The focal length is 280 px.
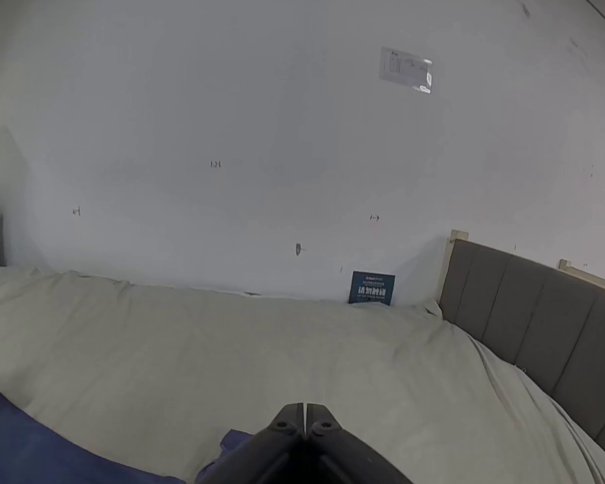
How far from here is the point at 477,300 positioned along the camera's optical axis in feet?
2.484

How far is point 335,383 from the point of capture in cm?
50.2

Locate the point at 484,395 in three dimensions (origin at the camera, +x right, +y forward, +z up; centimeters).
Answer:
(38.9, 44.9, -31.1)

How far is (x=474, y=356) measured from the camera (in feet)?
1.986

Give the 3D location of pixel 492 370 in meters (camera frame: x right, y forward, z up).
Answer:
(0.459, 0.522, -0.292)

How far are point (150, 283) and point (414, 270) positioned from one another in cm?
108.2

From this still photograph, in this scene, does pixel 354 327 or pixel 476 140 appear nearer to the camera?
pixel 354 327

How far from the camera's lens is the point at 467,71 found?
0.975 m

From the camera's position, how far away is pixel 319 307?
94.5 cm

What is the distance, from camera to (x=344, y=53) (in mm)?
955

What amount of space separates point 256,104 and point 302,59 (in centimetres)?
25.6

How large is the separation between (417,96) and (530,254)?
935mm

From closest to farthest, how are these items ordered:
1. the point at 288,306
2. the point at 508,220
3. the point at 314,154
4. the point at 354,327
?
the point at 354,327 < the point at 288,306 < the point at 314,154 < the point at 508,220

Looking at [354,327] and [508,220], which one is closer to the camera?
[354,327]

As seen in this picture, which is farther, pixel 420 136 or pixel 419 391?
pixel 420 136

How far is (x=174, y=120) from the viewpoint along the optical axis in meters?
0.959

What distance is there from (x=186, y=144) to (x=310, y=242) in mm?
603

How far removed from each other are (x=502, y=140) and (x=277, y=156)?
1.003 metres

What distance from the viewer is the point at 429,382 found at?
1.674 ft

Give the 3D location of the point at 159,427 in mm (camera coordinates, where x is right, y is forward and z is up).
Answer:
(-223, 326, -271)

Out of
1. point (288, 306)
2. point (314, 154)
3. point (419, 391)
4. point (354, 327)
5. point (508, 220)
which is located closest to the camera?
point (419, 391)

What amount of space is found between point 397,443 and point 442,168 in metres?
1.016

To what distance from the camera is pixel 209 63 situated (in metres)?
0.935
